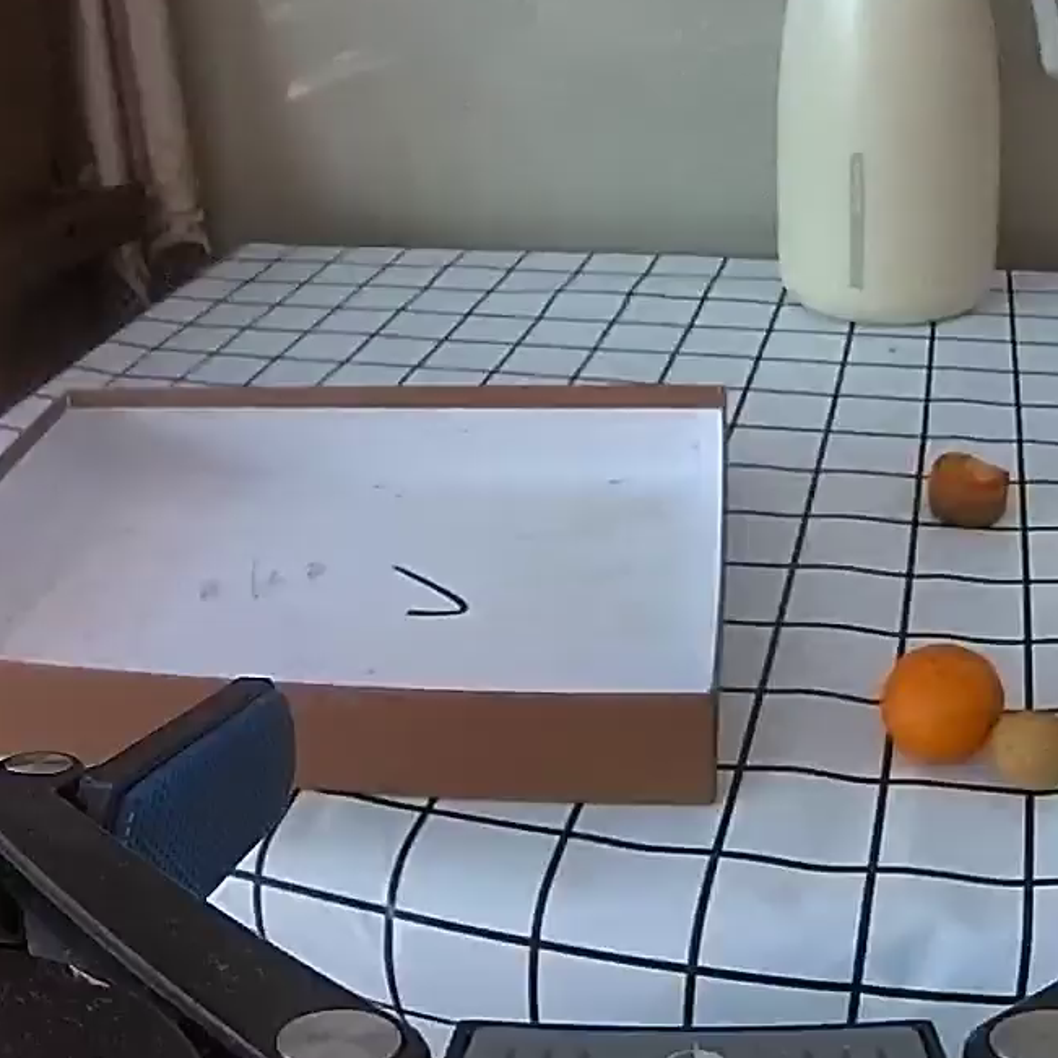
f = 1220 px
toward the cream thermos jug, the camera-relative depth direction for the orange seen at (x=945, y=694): farther
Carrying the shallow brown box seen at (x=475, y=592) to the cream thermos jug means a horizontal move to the right in the frame.
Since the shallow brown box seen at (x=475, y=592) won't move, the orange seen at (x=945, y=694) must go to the left in the image to meet it.
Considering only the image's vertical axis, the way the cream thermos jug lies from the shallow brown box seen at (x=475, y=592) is up.
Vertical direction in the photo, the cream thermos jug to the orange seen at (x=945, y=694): down.
